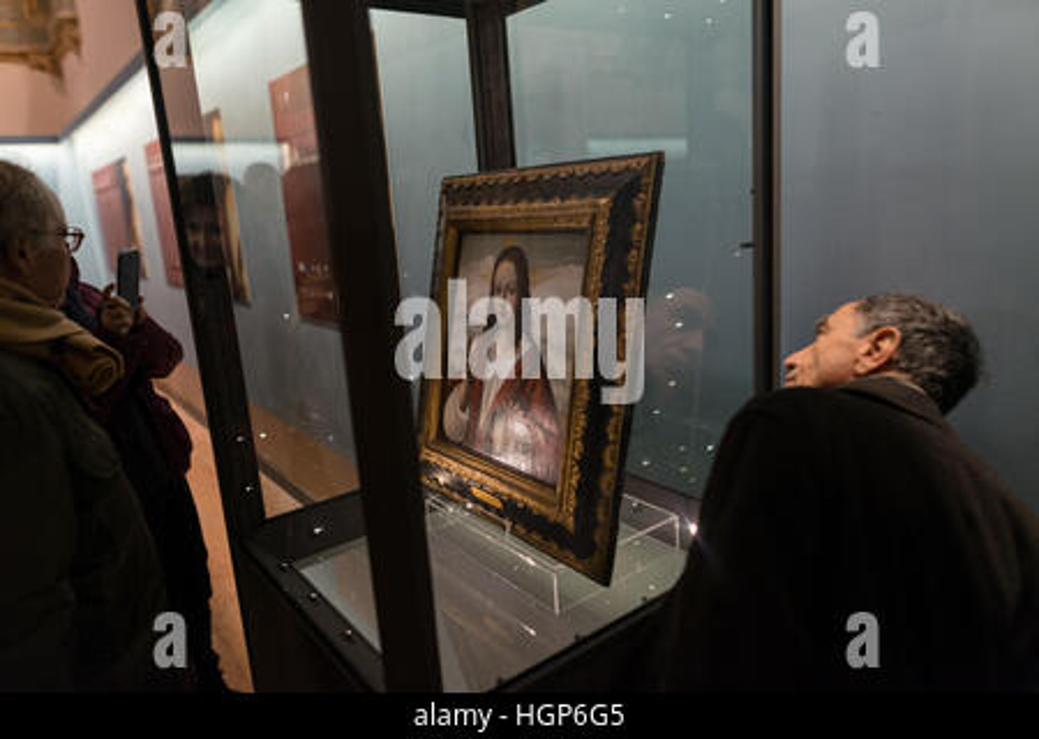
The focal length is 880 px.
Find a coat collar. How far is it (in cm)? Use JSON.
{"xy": [899, 398], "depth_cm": 134.0}
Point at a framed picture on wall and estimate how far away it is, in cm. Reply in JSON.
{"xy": [541, 349], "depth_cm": 172.3}
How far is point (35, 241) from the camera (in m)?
1.420
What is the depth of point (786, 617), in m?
1.217
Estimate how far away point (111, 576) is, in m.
1.449
